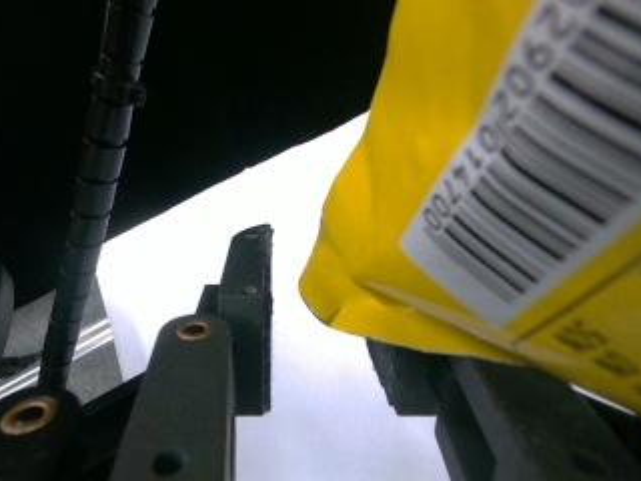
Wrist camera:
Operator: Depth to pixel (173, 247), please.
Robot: 306 mm
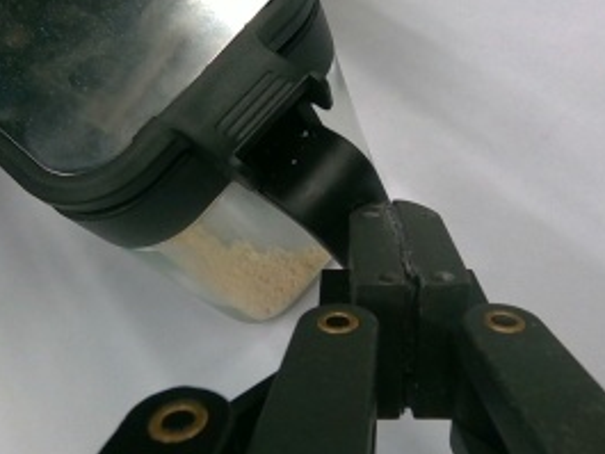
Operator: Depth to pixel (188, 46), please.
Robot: 96 mm
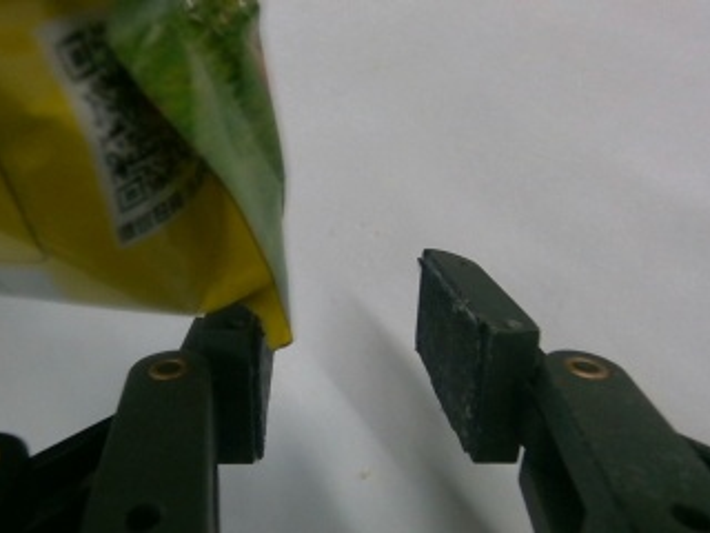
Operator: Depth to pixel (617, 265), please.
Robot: 137 mm
